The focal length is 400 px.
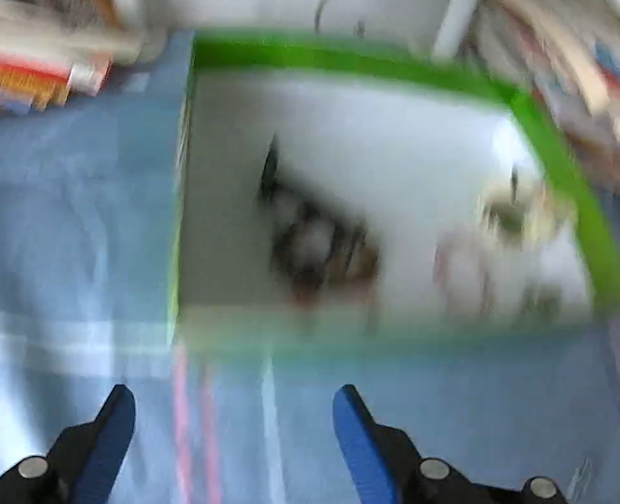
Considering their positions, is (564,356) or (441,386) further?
(564,356)

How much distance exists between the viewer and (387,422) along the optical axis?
0.198 meters

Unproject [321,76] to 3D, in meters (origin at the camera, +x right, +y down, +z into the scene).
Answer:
(0.013, -0.130, 0.275)

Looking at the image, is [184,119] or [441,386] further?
[441,386]

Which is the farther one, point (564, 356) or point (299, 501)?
point (564, 356)

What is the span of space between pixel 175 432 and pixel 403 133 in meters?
0.279

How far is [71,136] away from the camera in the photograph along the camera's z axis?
25.4 centimetres

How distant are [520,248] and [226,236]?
225 mm

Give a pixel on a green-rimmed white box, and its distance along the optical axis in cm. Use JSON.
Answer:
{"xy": [548, 152], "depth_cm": 27.5}

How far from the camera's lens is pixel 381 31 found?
0.456 m

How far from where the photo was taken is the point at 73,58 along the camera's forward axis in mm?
249

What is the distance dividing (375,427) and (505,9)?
1.377 feet

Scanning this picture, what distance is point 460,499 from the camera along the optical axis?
0.208ft

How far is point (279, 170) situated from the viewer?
0.268m

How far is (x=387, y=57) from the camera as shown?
0.866 ft

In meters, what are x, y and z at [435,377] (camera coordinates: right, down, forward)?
(0.076, 0.071, 0.217)

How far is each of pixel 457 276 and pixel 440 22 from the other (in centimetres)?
37.7

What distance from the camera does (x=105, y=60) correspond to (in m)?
0.265
